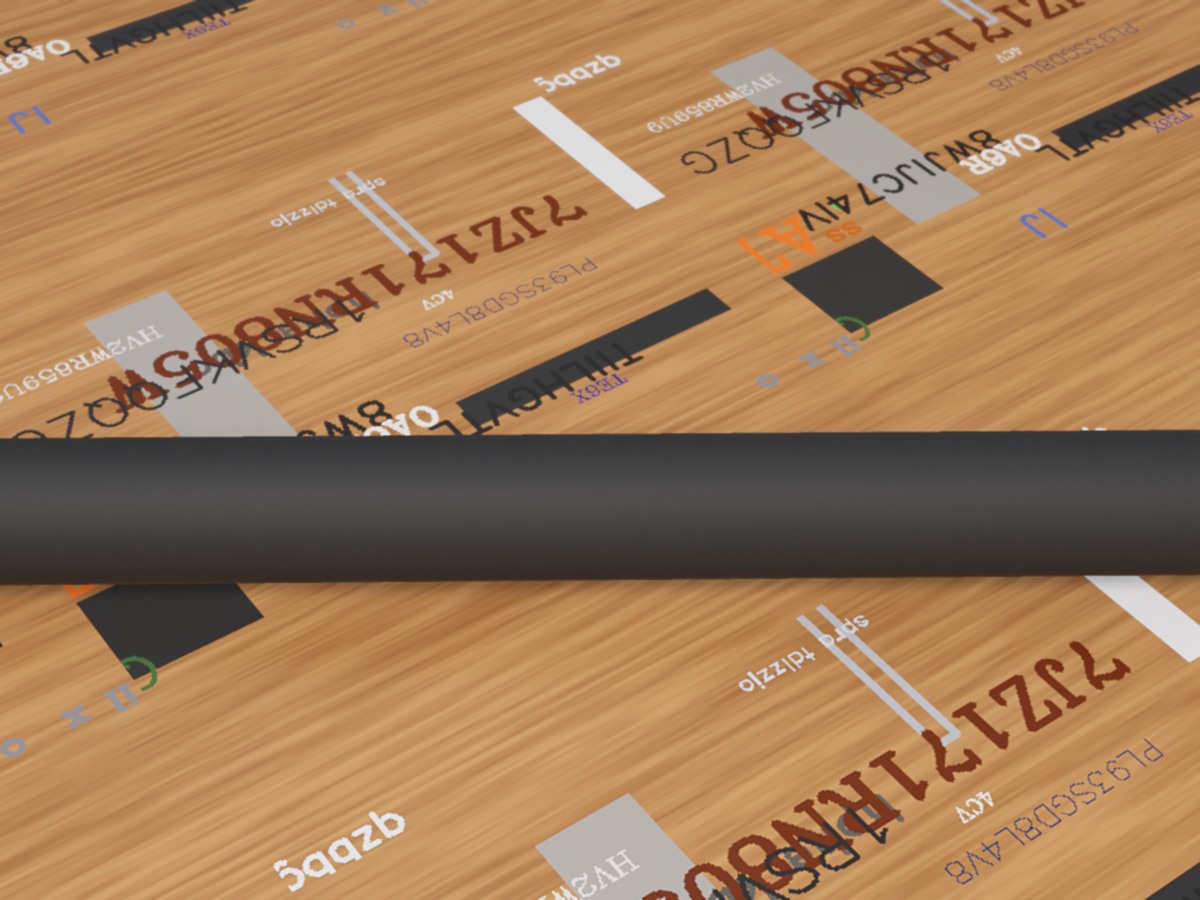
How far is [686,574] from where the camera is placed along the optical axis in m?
0.371

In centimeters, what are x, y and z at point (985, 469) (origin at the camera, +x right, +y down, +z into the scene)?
(6.4, 0.3, 36.6)

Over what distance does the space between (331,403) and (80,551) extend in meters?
0.067

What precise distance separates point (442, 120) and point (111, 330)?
0.310 ft

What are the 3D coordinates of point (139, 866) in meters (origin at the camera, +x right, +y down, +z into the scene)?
(-0.070, 0.063, 0.336)

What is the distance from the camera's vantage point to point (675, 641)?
371mm

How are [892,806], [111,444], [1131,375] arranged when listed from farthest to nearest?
[1131,375] > [111,444] > [892,806]

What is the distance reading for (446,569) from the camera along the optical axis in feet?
1.208

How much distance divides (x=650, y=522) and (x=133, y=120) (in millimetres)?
182

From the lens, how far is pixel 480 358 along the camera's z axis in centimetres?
42.5

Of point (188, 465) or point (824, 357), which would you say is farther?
point (824, 357)

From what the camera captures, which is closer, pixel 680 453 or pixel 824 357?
pixel 680 453

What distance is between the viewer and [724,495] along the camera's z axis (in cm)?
36.4

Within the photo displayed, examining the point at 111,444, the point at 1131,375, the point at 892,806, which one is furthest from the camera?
the point at 1131,375

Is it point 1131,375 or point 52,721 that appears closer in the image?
point 52,721

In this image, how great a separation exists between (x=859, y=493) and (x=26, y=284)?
0.179 meters

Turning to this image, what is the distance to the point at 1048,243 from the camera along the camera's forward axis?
0.453 meters

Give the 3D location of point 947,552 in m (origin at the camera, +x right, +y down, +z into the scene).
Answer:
(0.058, 0.017, 0.367)

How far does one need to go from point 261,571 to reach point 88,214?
12.4 cm

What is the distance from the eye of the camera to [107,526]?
0.362 m

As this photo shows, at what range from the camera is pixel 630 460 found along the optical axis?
1.202 ft

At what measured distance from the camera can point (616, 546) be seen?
0.365m

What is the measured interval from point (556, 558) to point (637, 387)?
6.2 cm
